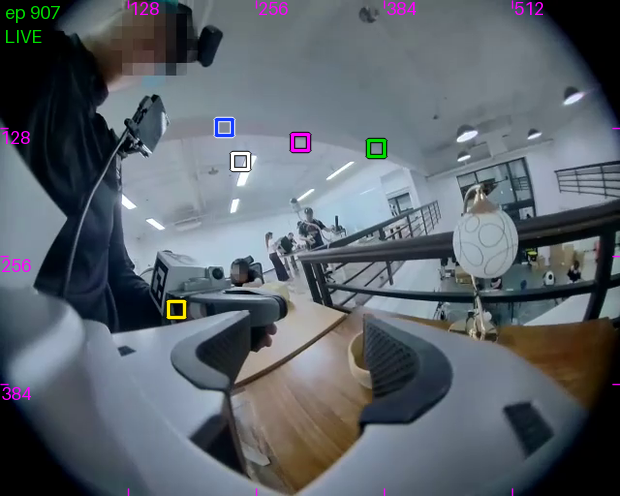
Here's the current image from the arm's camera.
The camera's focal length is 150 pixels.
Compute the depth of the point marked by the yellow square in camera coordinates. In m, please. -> Estimated at 0.16 metres.
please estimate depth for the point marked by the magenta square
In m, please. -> Its depth is about 3.38 metres.
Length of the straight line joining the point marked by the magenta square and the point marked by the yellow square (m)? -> ~4.25 metres
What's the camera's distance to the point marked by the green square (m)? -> I'd estimate 2.07 metres.
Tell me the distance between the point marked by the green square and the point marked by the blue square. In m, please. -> Just about 2.28 metres.
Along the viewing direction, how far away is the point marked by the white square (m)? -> About 3.49 metres from the camera.
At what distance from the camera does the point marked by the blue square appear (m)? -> The point marked by the blue square sits about 0.95 metres away.
